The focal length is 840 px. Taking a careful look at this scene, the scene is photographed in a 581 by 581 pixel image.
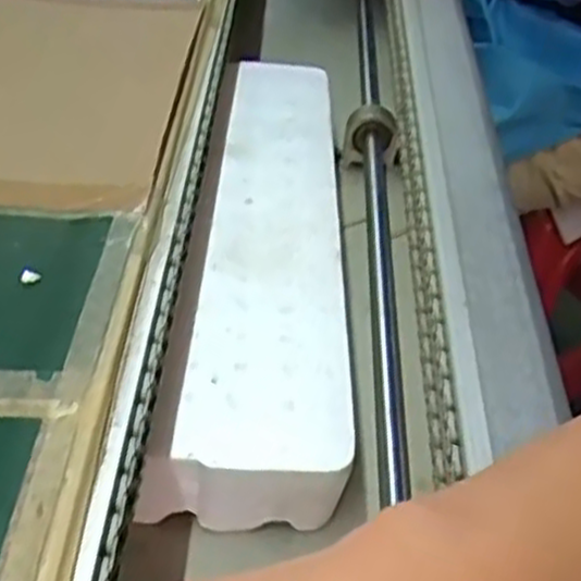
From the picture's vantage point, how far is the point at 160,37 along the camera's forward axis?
2.054 feet

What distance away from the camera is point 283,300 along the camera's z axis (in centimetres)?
49.8

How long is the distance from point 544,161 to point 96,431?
72.7cm

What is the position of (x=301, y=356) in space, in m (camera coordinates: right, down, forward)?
(0.006, 0.036, 0.459)

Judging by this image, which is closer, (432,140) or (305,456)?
(305,456)

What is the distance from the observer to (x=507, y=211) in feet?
1.552

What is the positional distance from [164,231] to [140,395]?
11.3cm

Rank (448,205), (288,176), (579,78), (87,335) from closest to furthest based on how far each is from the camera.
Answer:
(87,335), (448,205), (288,176), (579,78)

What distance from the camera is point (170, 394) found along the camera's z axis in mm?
419

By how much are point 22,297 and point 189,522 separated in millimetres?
147

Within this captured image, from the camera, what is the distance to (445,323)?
0.417 m

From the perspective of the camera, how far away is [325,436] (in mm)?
420

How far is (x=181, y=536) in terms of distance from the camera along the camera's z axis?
0.436 m

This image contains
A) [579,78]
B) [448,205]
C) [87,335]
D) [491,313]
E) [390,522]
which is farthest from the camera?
[579,78]

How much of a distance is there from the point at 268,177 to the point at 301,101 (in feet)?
0.411

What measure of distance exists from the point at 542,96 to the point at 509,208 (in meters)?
0.443

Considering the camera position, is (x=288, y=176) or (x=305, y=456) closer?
(x=305, y=456)

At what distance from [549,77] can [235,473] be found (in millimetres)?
621

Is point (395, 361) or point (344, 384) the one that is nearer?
point (344, 384)

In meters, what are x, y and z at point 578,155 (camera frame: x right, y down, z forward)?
(0.317, -0.149, 0.944)

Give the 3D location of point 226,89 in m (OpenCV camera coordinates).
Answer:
(-0.053, -0.165, 0.695)

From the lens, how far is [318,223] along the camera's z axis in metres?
0.563

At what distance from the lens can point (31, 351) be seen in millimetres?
363
